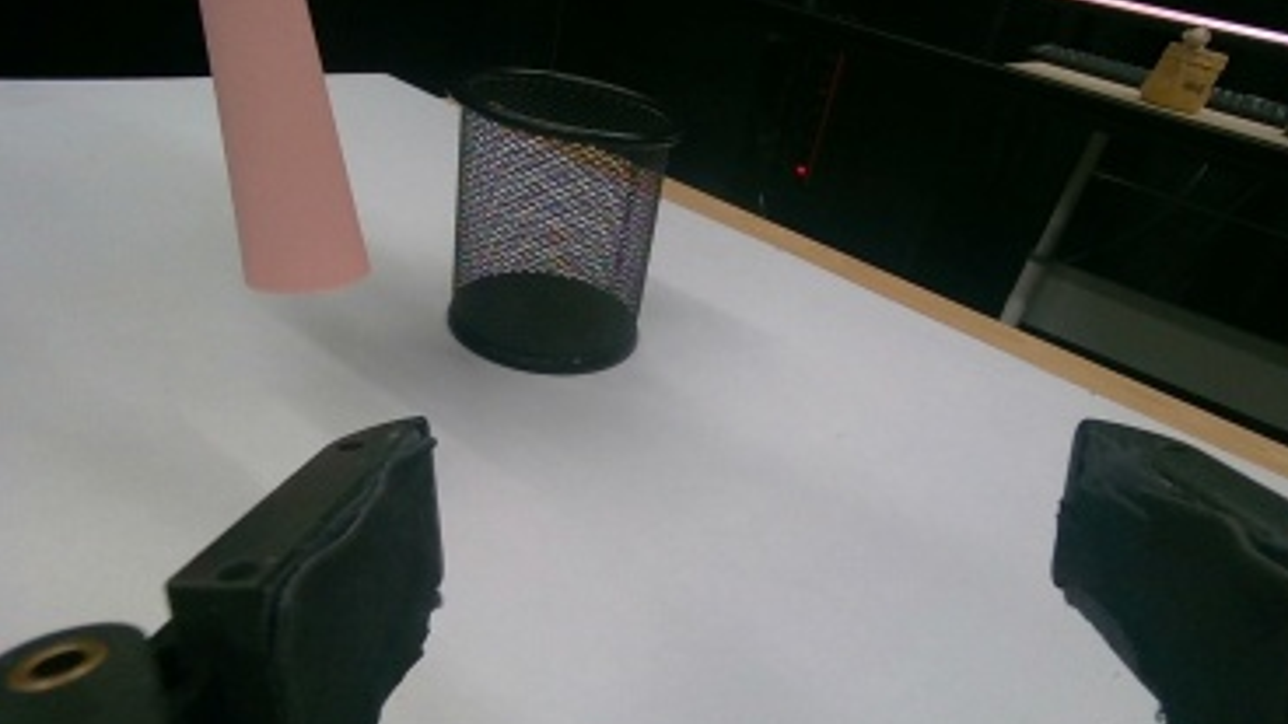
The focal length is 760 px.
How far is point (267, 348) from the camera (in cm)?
28.4
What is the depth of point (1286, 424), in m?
1.442
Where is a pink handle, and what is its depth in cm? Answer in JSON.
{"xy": [278, 145], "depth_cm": 17.5}
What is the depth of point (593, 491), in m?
0.254
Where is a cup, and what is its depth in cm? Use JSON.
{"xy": [554, 215], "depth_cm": 27.4}
